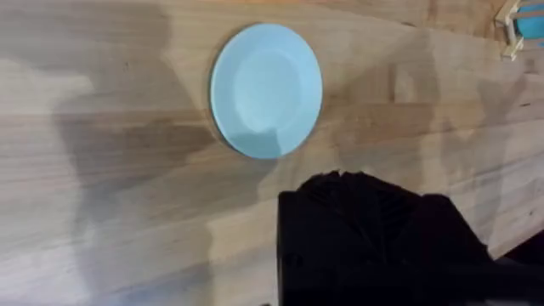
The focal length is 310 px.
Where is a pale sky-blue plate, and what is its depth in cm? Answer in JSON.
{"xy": [267, 86], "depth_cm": 27.1}
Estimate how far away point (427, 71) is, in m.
0.401
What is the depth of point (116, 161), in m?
0.221
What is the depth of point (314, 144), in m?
0.322
